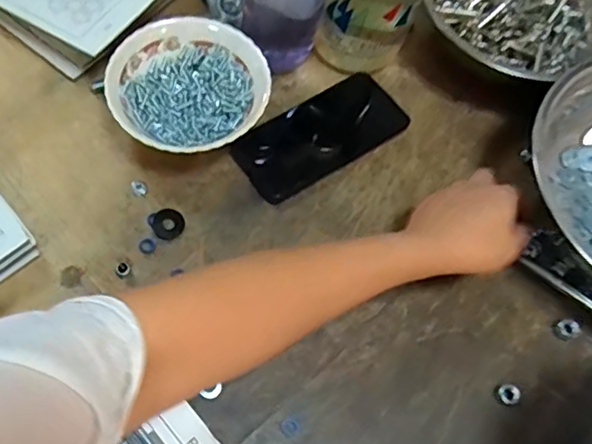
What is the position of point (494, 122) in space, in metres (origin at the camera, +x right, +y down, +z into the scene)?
(0.189, -0.097, 0.599)

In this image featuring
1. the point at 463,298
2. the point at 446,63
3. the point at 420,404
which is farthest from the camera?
the point at 446,63

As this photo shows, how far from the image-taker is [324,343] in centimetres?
47.0

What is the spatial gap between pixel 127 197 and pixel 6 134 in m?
0.141

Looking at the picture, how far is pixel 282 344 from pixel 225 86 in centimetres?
27.9

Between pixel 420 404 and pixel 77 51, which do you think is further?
pixel 77 51

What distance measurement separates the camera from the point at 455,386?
0.479 m

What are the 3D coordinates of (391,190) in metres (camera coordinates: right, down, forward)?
(0.086, -0.029, 0.553)

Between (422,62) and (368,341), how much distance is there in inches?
12.12

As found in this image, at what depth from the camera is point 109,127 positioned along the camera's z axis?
529 millimetres

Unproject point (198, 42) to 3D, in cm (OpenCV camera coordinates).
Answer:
(-9.8, -17.7, 54.3)

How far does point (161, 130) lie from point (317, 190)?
0.517ft

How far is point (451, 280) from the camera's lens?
1.702 feet

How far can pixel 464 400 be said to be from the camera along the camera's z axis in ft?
1.559

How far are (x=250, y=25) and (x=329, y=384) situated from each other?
35.3 cm

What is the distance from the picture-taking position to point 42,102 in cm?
52.7

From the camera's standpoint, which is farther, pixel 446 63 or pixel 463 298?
pixel 446 63

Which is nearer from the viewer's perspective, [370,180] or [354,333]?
[354,333]

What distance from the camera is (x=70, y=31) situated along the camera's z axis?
1.750ft

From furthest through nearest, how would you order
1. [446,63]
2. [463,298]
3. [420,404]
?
[446,63]
[463,298]
[420,404]

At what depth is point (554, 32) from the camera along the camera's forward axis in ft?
2.125

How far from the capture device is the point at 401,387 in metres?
0.469

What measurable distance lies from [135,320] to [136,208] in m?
0.233
